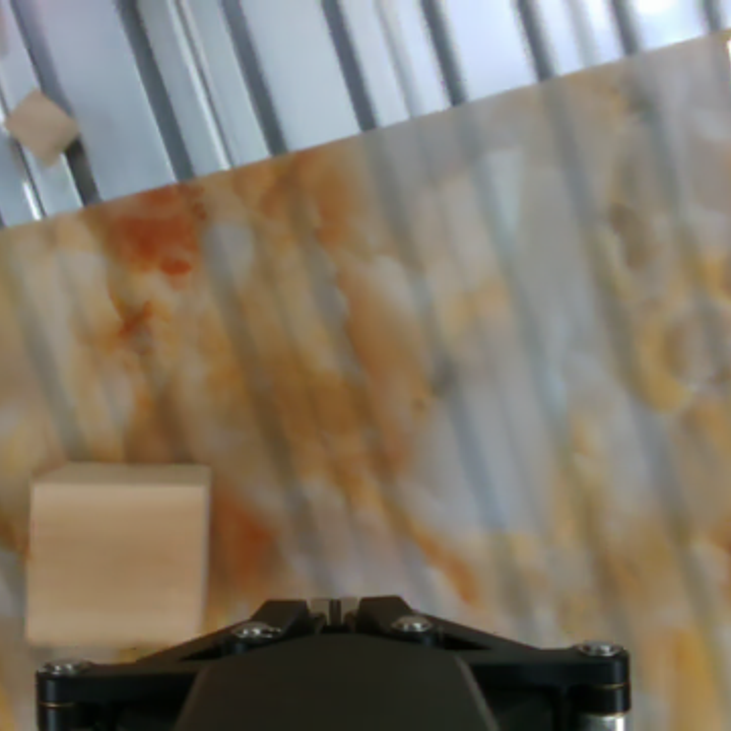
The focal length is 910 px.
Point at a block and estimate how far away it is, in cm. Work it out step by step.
Position in the image: (116, 514)
Endpoints: (116, 645), (119, 465)
Apparent size = √((119 - 116)² + (645 - 465)²) = 180 px
Actual size ≈ 6.9 cm
Distance = focal length · actual size / apparent size = 910 · 6.9 / 180 = 34.9 cm
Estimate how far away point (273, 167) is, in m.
0.386
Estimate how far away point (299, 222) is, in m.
0.389
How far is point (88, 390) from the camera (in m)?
0.384
